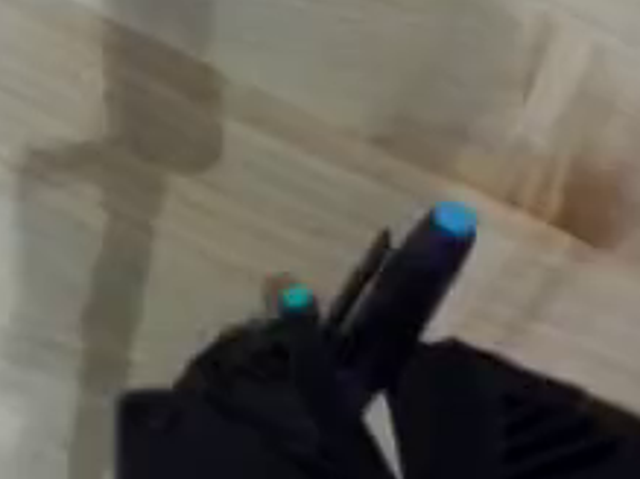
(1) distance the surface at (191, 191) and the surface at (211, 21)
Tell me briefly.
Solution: Straight line: 1.7 inches.
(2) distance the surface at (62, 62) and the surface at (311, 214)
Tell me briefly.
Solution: Straight line: 3.0 inches.
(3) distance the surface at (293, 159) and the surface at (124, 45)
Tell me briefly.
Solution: Straight line: 2.1 inches.
